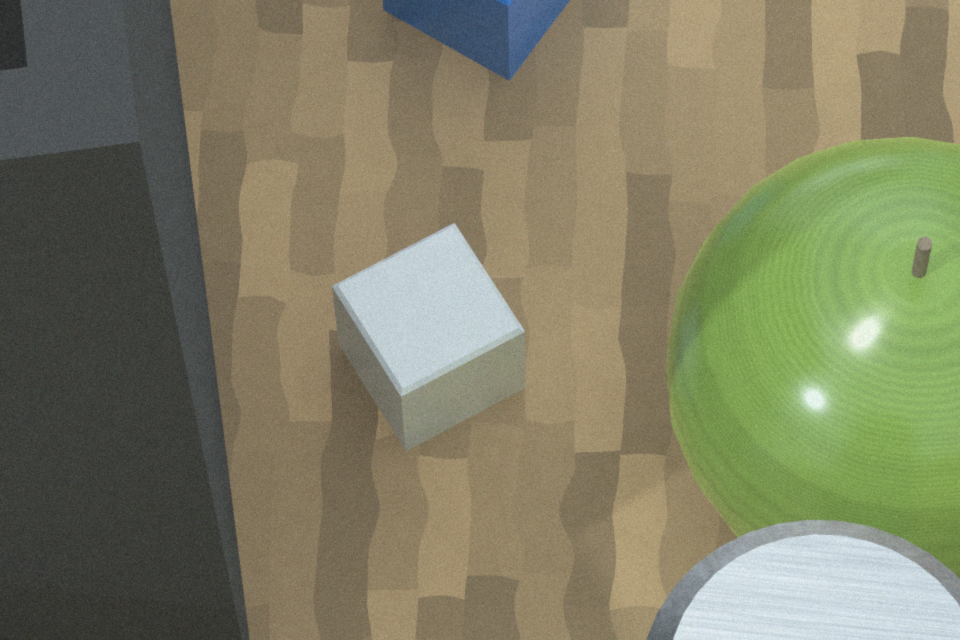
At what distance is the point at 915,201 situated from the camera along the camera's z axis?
24.36 inches

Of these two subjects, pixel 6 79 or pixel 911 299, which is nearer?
pixel 6 79

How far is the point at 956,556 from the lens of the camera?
0.620 m

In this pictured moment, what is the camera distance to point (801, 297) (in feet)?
2.012

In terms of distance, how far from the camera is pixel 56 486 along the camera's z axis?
1.799 feet

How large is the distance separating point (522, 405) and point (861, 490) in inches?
3.68

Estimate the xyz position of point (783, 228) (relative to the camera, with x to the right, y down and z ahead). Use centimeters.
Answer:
(5.2, -1.6, 62.2)

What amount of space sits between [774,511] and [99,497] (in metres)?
0.128

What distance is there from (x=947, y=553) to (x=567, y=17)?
0.511 feet

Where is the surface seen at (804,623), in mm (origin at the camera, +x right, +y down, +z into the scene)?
(46, 43, 521)

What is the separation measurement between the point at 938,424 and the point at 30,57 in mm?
200

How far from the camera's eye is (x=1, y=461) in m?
0.538

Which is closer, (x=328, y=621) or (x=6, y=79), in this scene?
(x=6, y=79)

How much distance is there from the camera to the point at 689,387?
0.630 m

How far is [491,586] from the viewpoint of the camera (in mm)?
669

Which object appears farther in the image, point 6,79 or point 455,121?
point 455,121

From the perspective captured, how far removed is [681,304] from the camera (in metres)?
0.640

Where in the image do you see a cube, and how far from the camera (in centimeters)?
(430,336), 66.3 centimeters
